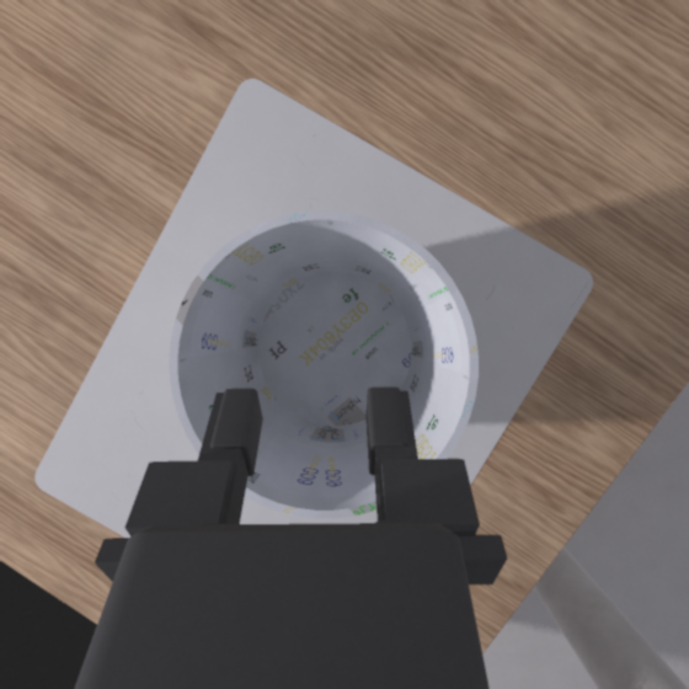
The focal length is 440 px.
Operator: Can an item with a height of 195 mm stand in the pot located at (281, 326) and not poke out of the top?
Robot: no
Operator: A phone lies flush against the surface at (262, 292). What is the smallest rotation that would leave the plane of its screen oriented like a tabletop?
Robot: 82 deg
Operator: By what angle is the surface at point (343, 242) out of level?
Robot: 82 deg
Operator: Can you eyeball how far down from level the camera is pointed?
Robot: 85 deg
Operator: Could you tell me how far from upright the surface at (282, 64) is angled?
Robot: 90 deg
